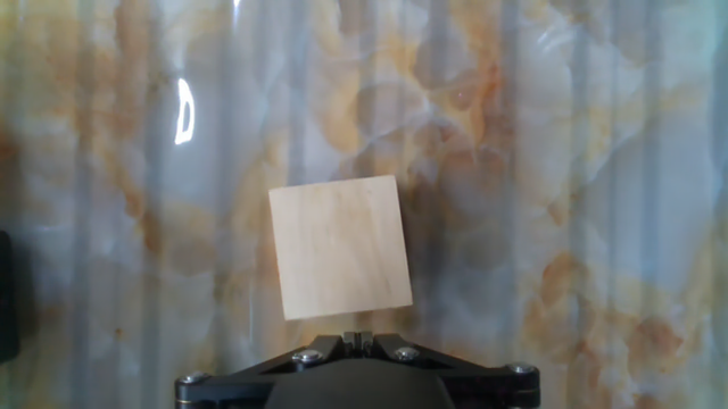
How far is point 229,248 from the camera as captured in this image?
29.1 cm

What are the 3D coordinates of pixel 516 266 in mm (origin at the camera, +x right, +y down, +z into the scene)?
(85, 38, 291)

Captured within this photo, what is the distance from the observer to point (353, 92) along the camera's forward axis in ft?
0.954

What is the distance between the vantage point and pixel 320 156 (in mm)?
291

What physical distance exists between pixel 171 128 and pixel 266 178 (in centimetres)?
6.1

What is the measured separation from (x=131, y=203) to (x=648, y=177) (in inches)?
11.51

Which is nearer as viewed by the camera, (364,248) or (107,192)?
(364,248)

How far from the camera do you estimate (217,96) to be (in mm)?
291

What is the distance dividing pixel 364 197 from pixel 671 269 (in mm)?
187

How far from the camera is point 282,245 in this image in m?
0.232

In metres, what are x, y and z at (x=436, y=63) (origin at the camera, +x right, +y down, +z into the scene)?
(0.039, -0.078, 0.291)

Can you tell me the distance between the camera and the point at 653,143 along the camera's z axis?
0.291 meters

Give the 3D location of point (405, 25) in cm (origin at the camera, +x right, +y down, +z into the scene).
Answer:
(2.2, -9.9, 29.1)

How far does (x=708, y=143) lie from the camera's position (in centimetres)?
29.1

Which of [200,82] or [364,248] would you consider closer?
[364,248]

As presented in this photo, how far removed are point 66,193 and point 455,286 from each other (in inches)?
8.89

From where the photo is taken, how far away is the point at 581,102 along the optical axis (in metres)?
0.291

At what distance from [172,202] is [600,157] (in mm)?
243

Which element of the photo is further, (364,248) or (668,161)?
(668,161)

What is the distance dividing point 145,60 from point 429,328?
22.1 centimetres

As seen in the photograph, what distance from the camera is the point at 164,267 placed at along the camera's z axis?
291 millimetres
